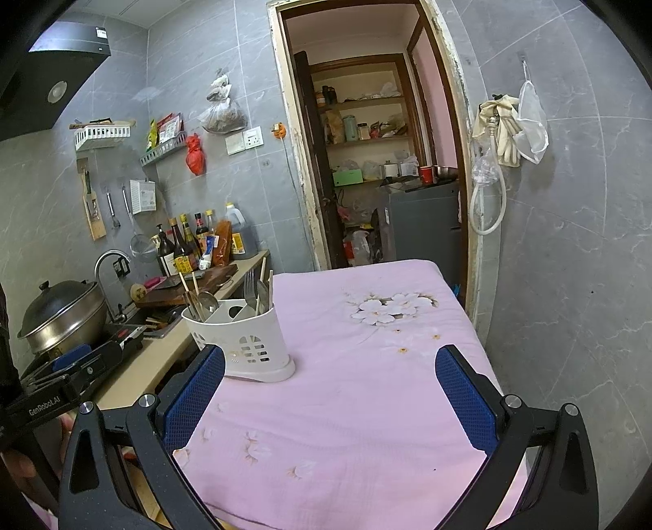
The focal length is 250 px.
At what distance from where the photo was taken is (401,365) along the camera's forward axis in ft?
1.190

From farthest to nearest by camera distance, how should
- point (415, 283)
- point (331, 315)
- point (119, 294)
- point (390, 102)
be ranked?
point (390, 102)
point (119, 294)
point (415, 283)
point (331, 315)

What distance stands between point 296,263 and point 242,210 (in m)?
0.342

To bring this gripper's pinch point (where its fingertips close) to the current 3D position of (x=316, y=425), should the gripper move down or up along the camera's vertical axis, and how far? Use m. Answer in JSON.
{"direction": "down", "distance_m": 0.159}

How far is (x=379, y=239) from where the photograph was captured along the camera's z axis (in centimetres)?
193.8

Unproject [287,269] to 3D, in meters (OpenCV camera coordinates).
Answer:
(-0.186, -0.024, 1.145)

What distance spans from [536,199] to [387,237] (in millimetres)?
1046

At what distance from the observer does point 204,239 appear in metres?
1.057

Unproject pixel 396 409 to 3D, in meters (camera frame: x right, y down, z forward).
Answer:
(0.092, 0.178, 0.290)

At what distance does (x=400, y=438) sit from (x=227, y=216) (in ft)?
3.342

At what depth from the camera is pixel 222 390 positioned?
37.4 centimetres

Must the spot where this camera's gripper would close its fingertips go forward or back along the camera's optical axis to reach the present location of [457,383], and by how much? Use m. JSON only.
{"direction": "back", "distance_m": 0.046}

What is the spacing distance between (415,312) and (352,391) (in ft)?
0.772

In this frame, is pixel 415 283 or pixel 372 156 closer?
pixel 415 283

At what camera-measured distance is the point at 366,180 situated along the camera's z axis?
2072 millimetres

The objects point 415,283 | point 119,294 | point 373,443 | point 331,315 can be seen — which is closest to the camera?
point 373,443

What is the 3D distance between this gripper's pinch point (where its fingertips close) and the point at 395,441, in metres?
0.211

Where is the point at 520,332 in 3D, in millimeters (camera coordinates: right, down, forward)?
(803, 239, 793)

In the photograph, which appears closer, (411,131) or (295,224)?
(295,224)

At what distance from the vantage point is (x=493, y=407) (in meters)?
0.061

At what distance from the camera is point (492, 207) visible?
0.875 meters

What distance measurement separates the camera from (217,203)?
1044 mm

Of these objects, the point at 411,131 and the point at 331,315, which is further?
the point at 411,131

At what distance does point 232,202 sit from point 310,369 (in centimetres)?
89.1

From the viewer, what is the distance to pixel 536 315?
26.57 inches

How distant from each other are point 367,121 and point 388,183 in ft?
2.139

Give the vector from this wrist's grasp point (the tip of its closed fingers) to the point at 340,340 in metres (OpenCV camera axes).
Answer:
(0.022, 0.087, 0.330)
